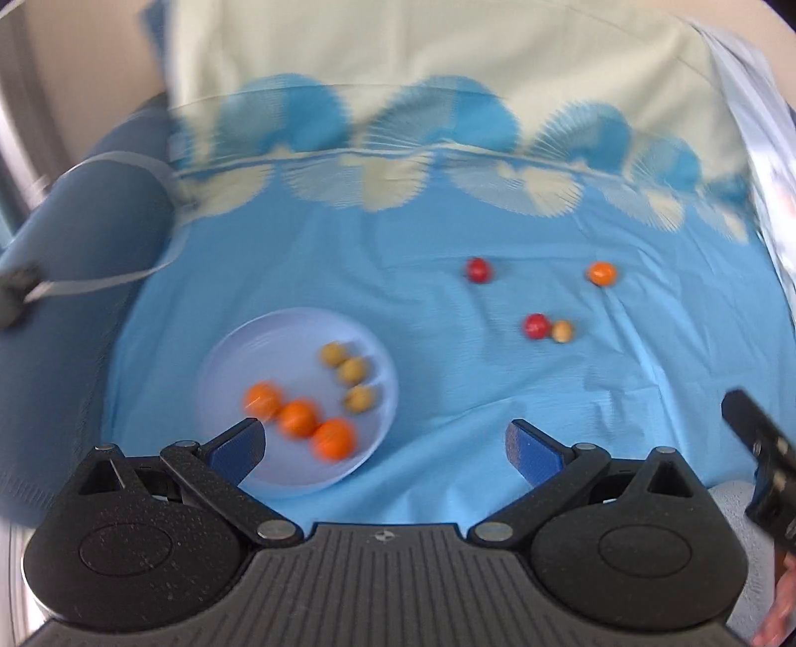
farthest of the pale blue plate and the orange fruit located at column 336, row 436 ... the pale blue plate
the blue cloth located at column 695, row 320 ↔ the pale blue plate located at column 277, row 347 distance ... 23 in
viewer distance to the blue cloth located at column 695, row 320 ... 17 in
